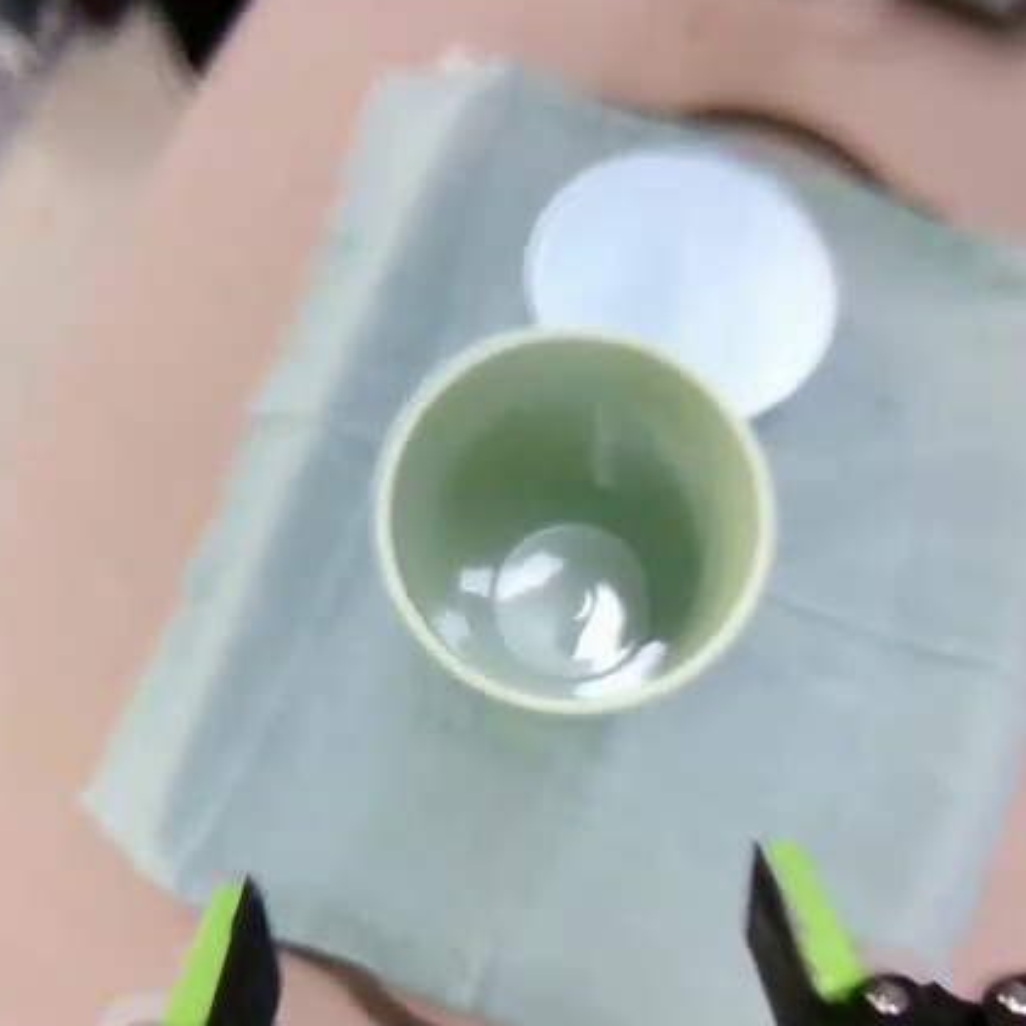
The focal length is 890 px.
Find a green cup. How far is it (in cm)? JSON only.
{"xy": [578, 510], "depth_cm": 33.4}
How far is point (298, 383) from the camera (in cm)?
36.4
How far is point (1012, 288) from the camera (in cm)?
32.5
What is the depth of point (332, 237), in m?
0.39
